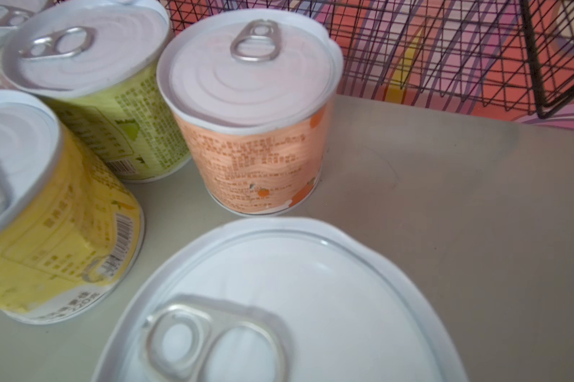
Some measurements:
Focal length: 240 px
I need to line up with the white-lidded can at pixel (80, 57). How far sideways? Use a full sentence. The sideways correction needed to align the end effector with the white-lidded can at pixel (80, 57) is 86 mm to the left.
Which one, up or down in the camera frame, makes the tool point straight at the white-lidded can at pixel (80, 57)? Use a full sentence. To point right at the white-lidded can at pixel (80, 57), the image-frame shift for the gripper is up.
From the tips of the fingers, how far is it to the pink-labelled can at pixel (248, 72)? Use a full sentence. From the fingertips, the distance to the pink-labelled can at pixel (248, 72) comes to 101 mm.
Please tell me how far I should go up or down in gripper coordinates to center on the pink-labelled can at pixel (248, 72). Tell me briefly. Move 87 mm up.
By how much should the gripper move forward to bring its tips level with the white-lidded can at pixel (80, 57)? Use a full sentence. Along the tool axis, the white-lidded can at pixel (80, 57) sits beyond the tool tip by 66 mm.
